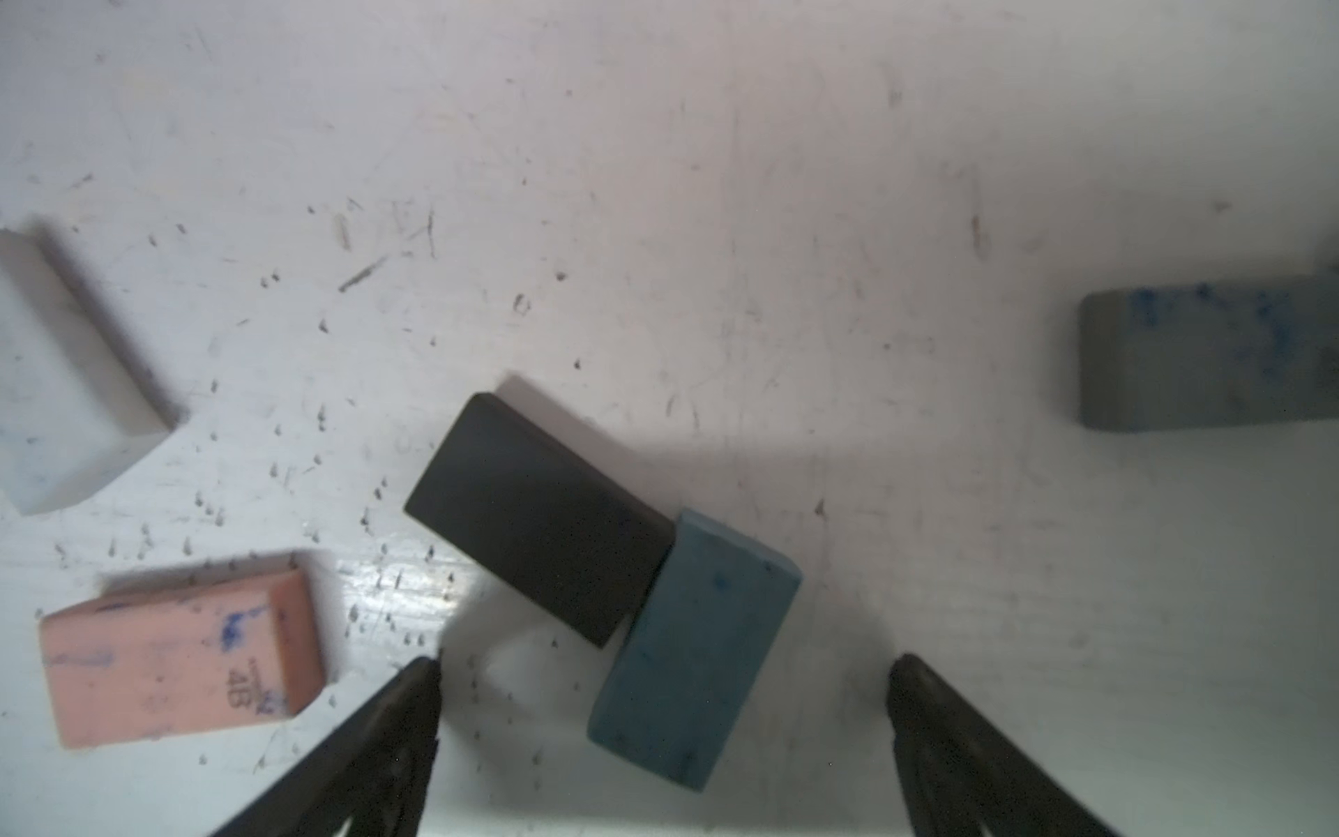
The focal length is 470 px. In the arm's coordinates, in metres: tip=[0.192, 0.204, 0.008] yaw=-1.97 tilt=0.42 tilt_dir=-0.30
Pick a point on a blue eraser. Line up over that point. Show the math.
Blue eraser: at (689, 653)
Where the gripper would land: (668, 682)
Error right in the picture ≈ 0.005 m
Error up in the picture ≈ 0.010 m
Picture right, in the arm's axes = (cos(yaw), sin(yaw)) = (cos(-1.97), sin(-1.97)) = (-0.389, -0.921)
Picture up, in the arm's axes = (-sin(yaw), cos(yaw)) = (0.921, -0.389)
Move = error right × picture right + error up × picture up = 0.005 × (-0.389, -0.921) + 0.010 × (0.921, -0.389) = (0.007, -0.008) m
Goal = tip + move = (0.192, 0.204) + (0.007, -0.008) = (0.199, 0.196) m
Distance to move = √(0.007² + (-0.008)²) = 0.011 m
Already lined up (within 0.02 m)? 0.011 < 0.02, so yes
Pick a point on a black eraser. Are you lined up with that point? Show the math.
Black eraser: at (537, 515)
Where the gripper would land: (668, 682)
Error right in the picture ≈ -0.024 m
Error up in the picture ≈ 0.033 m
Picture right, in the arm's axes = (cos(yaw), sin(yaw)) = (cos(-1.97), sin(-1.97)) = (-0.389, -0.921)
Picture up, in the arm's axes = (-sin(yaw), cos(yaw)) = (0.921, -0.389)
Move = error right × picture right + error up × picture up = -0.024 × (-0.389, -0.921) + 0.033 × (0.921, -0.389) = (0.040, 0.009) m
Goal = tip + move = (0.192, 0.204) + (0.040, 0.009) = (0.232, 0.213) m
Distance to move = √(0.040² + 0.009²) = 0.041 m
Lined up (within 0.02 m)? 0.041 ≥ 0.02, so no
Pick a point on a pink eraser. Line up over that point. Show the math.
Pink eraser: at (174, 667)
Where the gripper would land: (668, 682)
Error right in the picture ≈ -0.091 m
Error up in the picture ≈ 0.006 m
Picture right, in the arm's axes = (cos(yaw), sin(yaw)) = (cos(-1.97), sin(-1.97)) = (-0.389, -0.921)
Picture up, in the arm's axes = (-sin(yaw), cos(yaw)) = (0.921, -0.389)
Move = error right × picture right + error up × picture up = -0.091 × (-0.389, -0.921) + 0.006 × (0.921, -0.389) = (0.041, 0.081) m
Goal = tip + move = (0.192, 0.204) + (0.041, 0.081) = (0.233, 0.285) m
Distance to move = √(0.041² + 0.081²) = 0.091 m
Already lined up (within 0.02 m)? 0.091 ≥ 0.02, so no
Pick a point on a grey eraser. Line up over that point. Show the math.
Grey eraser: at (1197, 363)
Where the gripper would land: (668, 682)
Error right in the picture ≈ 0.096 m
Error up in the picture ≈ 0.060 m
Picture right, in the arm's axes = (cos(yaw), sin(yaw)) = (cos(-1.97), sin(-1.97)) = (-0.389, -0.921)
Picture up, in the arm's axes = (-sin(yaw), cos(yaw)) = (0.921, -0.389)
Move = error right × picture right + error up × picture up = 0.096 × (-0.389, -0.921) + 0.060 × (0.921, -0.389) = (0.018, -0.112) m
Goal = tip + move = (0.192, 0.204) + (0.018, -0.112) = (0.210, 0.092) m
Distance to move = √(0.018² + (-0.112)²) = 0.113 m
Already lined up (within 0.02 m)? 0.113 ≥ 0.02, so no
